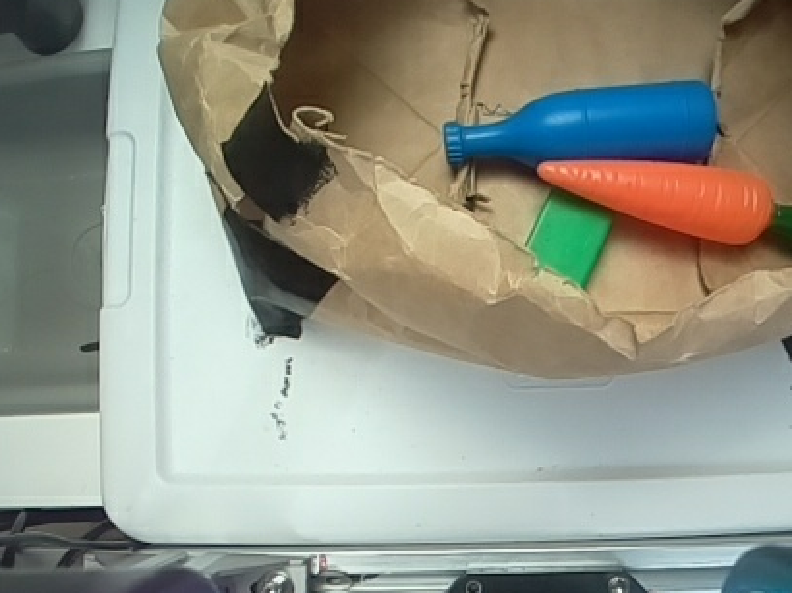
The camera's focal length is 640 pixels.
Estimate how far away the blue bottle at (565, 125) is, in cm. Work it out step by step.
Physical size ~ 11.1 cm
Endpoints: (444, 130), (715, 120)
Apparent size = sqrt((715 - 444)**2 + (130 - 120)**2) = 271 px
Depth = focal length * physical size / apparent size = 640 * 11.1 / 271 = 26.2 cm
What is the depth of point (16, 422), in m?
0.296
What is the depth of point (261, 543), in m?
0.282
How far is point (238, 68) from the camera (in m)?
0.172
